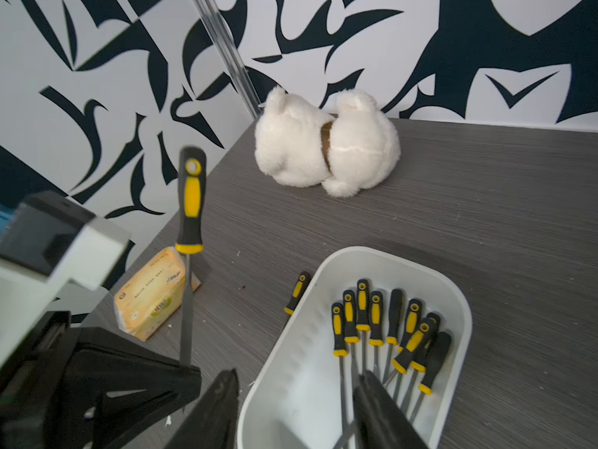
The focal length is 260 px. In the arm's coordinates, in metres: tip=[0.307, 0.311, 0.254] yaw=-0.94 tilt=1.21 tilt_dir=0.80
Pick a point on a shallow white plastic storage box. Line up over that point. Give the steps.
Shallow white plastic storage box: at (288, 423)
Going straight down, the gripper lands at: (395, 443)
Error right in the picture: about -0.112 m
Error up in the picture: about 0.018 m
Picture right, in the arm's axes = (cos(yaw), sin(yaw)) = (cos(-0.94), sin(-0.94)) = (0.590, -0.808)
Picture up, in the arm's axes = (-sin(yaw), cos(yaw)) = (0.808, 0.590)
Move = error right * picture right + error up * picture up = -0.112 * (0.590, -0.808) + 0.018 * (0.808, 0.590) = (-0.052, 0.101) m
New position = tip + move = (0.307, 0.311) + (-0.052, 0.101) = (0.255, 0.412) m
Length of the move = sqrt((-0.052)^2 + 0.101^2) = 0.114 m
Already lined up (within 0.02 m)? 0.114 >= 0.02, so no
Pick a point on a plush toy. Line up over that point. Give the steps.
Plush toy: at (341, 153)
Going straight down, the gripper lands at: (395, 443)
Error right in the picture: about 0.005 m (measured parallel to the ground, though from here the point appears left of the landing spot)
Error up in the picture: about 0.314 m
Picture right, in the arm's axes = (cos(yaw), sin(yaw)) = (cos(-0.94), sin(-0.94)) = (0.590, -0.808)
Picture up, in the arm's axes = (-sin(yaw), cos(yaw)) = (0.808, 0.590)
Move = error right * picture right + error up * picture up = 0.005 * (0.590, -0.808) + 0.314 * (0.808, 0.590) = (0.257, 0.181) m
New position = tip + move = (0.307, 0.311) + (0.257, 0.181) = (0.564, 0.492) m
Length of the move = sqrt(0.257^2 + 0.181^2) = 0.314 m
Already lined up (within 0.02 m)? 0.314 >= 0.02, so no
